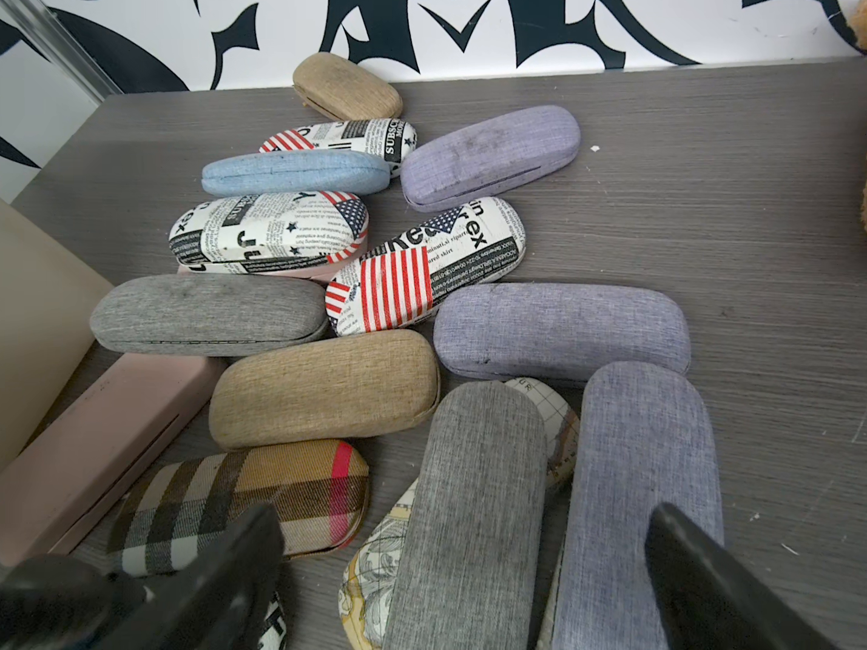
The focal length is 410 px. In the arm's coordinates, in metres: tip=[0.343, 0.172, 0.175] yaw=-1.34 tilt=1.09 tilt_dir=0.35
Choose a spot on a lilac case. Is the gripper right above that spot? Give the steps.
Lilac case: at (639, 490)
Going straight down, the gripper lands at: (520, 554)
Gap right in the image ≈ 0.052 m
Gap up in the image ≈ 0.021 m
Image right, in the arm's axes = (cos(yaw), sin(yaw)) = (cos(-1.34), sin(-1.34)) = (0.229, -0.973)
Image up, in the arm's axes = (-sin(yaw), cos(yaw)) = (0.973, 0.229)
Move = gap right × image right + gap up × image up = 0.052 × (0.229, -0.973) + 0.021 × (0.973, 0.229) = (0.032, -0.046) m
Target = tip + move = (0.343, 0.172) + (0.032, -0.046) = (0.375, 0.126) m
Length of the move = √(0.032² + (-0.046)²) = 0.056 m
Lined up (within 0.02 m)? 0.056 ≥ 0.02, so no
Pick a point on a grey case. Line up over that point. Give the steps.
Grey case: at (474, 490)
Going straight down, the gripper lands at: (520, 554)
Gap right in the image ≈ -0.018 m
Gap up in the image ≈ 0.022 m
Image right, in the arm's axes = (cos(yaw), sin(yaw)) = (cos(-1.34), sin(-1.34)) = (0.229, -0.973)
Image up, in the arm's axes = (-sin(yaw), cos(yaw)) = (0.973, 0.229)
Move = gap right × image right + gap up × image up = -0.018 × (0.229, -0.973) + 0.022 × (0.973, 0.229) = (0.017, 0.023) m
Target = tip + move = (0.343, 0.172) + (0.017, 0.023) = (0.360, 0.195) m
Length of the move = √(0.017² + 0.023²) = 0.029 m
Lined up already (within 0.02 m)? 0.029 ≥ 0.02, so no
